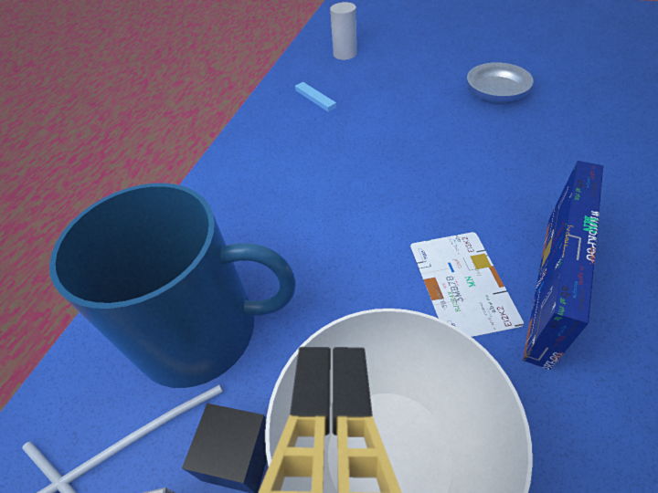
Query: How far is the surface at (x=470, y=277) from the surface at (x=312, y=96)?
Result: approx. 27.6 cm
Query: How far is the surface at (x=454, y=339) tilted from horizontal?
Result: approx. 87°
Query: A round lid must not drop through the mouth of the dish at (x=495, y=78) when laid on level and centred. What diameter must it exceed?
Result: approx. 6.2 cm
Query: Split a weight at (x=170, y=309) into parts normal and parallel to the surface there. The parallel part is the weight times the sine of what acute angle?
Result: approx. 90°
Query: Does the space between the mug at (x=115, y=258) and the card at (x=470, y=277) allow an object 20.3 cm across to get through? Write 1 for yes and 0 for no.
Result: 0
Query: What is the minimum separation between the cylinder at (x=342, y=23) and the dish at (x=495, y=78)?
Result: approx. 14.6 cm
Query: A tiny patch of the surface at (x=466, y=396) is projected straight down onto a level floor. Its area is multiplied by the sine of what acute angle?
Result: approx. 25°
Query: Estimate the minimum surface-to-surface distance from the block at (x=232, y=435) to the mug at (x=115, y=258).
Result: approx. 2.9 cm
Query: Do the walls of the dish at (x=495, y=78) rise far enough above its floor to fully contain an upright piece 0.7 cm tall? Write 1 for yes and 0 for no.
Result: 1
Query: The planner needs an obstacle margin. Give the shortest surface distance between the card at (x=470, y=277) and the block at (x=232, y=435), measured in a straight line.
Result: approx. 12.6 cm
